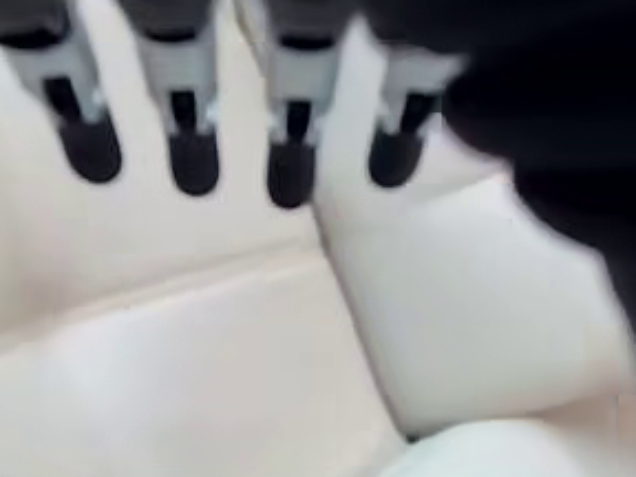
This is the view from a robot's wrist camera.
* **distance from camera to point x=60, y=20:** 0.143 metres.
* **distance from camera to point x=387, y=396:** 0.500 metres.
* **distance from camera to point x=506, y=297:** 0.504 metres.
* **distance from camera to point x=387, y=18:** 0.073 metres.
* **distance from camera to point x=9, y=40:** 0.147 metres.
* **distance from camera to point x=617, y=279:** 0.091 metres.
